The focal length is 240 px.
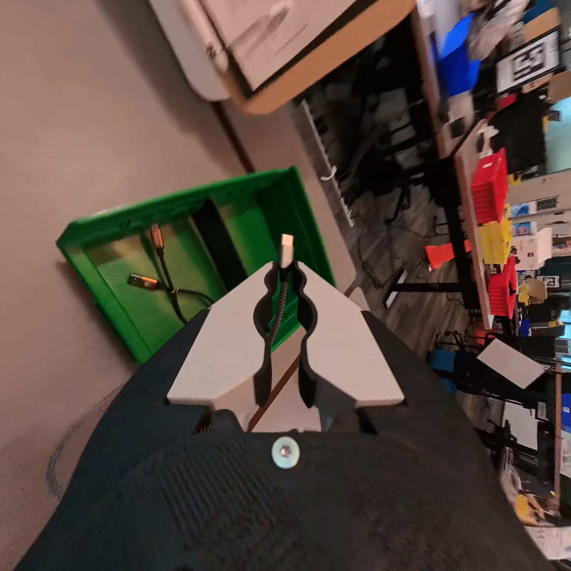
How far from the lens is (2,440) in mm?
228

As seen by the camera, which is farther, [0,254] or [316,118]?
[316,118]

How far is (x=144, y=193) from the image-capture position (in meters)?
0.311

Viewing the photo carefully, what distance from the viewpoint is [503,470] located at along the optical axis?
2809 mm

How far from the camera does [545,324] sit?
4.414m

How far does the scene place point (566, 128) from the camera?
451.5 cm

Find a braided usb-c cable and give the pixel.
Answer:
(278,312)

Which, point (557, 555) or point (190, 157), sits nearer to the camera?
point (190, 157)

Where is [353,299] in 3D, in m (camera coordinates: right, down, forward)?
(0.181, 0.037, 0.635)

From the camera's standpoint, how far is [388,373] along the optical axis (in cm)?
7.1

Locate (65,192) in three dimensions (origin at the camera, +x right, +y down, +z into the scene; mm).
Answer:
(-239, -101, 260)

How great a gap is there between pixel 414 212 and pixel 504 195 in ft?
4.286

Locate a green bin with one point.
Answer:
(102, 278)

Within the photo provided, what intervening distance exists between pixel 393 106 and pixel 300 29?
106.44 inches

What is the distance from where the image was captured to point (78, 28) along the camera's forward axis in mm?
269

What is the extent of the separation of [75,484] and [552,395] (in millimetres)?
3273

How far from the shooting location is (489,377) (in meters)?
2.564

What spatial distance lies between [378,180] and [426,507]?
6.967ft
